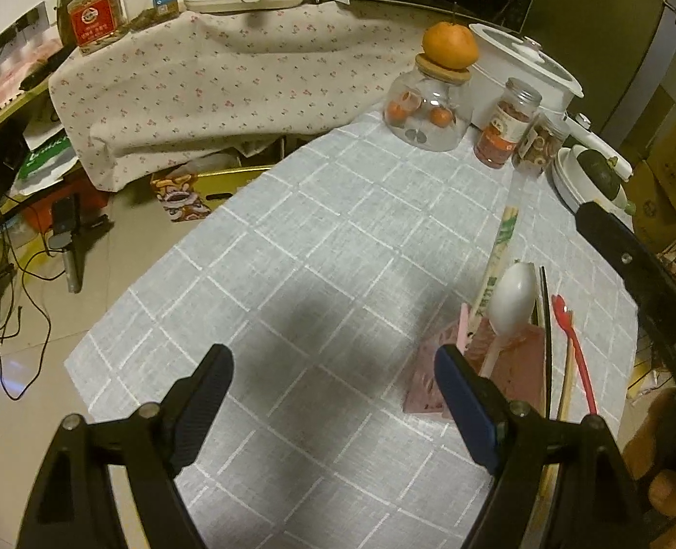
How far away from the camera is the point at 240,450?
21.4cm

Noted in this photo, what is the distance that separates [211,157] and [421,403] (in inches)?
21.85

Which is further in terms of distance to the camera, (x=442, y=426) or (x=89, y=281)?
(x=89, y=281)

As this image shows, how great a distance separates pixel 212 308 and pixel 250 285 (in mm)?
45

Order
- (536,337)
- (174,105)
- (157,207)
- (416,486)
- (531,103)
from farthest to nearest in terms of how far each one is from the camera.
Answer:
(157,207), (174,105), (531,103), (416,486), (536,337)

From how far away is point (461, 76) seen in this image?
12.69 inches

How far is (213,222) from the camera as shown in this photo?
31.4cm

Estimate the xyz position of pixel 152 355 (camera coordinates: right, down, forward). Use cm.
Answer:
(-17.7, 7.9, 24.0)

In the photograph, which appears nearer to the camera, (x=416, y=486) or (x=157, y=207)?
(x=416, y=486)

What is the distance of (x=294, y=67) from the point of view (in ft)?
1.559

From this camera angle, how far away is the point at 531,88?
11.90 inches

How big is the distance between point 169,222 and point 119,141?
23.8 cm

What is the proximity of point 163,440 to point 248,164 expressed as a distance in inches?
26.65

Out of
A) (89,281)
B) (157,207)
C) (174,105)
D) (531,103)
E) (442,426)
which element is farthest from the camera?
(157,207)

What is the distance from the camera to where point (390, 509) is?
0.656 ft

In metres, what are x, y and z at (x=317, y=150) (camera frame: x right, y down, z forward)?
(-0.027, -0.169, 0.383)

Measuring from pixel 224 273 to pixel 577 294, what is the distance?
462 mm

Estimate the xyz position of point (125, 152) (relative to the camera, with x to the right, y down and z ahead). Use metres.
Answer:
(-0.429, -0.246, 0.454)

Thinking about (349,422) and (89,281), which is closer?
(349,422)

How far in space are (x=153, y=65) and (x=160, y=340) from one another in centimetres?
46.7

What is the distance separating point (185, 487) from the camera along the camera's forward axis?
0.616 ft

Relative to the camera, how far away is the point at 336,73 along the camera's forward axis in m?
0.514

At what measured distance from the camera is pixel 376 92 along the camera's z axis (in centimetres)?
56.4
